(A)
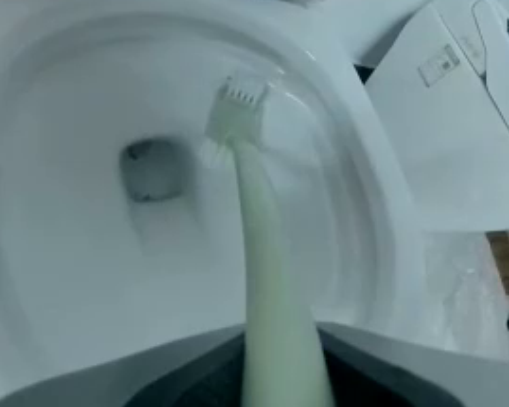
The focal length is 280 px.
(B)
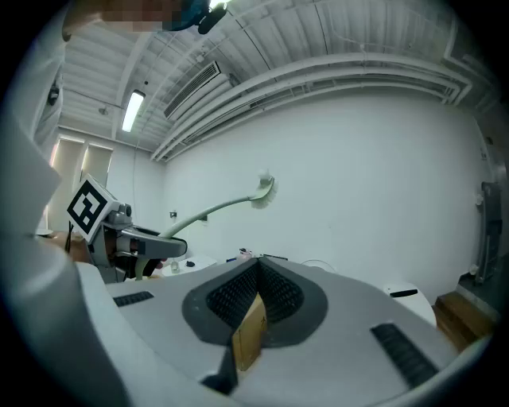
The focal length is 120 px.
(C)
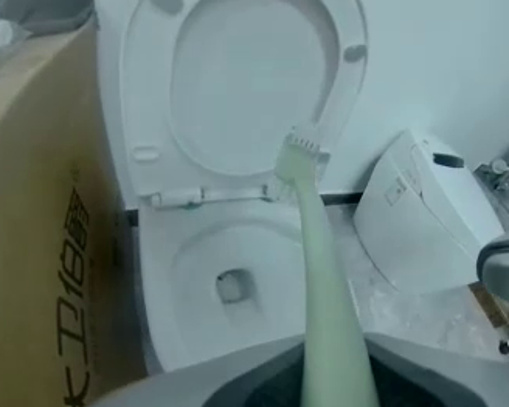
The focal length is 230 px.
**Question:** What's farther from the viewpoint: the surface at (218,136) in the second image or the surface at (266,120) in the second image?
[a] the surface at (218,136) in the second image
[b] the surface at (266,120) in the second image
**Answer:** a

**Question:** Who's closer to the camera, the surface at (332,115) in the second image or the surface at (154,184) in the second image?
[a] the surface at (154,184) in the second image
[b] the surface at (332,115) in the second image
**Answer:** b

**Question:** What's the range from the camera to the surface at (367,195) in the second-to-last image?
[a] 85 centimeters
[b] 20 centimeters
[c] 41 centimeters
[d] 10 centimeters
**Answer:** a

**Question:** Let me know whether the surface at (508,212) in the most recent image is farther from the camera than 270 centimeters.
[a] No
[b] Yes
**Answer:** a

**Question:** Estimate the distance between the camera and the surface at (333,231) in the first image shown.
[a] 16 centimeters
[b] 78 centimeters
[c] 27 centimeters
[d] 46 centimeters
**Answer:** c

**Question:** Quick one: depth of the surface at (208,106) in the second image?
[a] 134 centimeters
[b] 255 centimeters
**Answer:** a

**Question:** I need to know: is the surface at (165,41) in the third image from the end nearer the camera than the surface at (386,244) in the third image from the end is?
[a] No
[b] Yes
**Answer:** a

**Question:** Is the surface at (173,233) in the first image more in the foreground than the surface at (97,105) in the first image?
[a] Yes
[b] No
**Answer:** b

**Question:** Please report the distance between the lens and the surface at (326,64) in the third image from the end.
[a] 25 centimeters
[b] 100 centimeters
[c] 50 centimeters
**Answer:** a

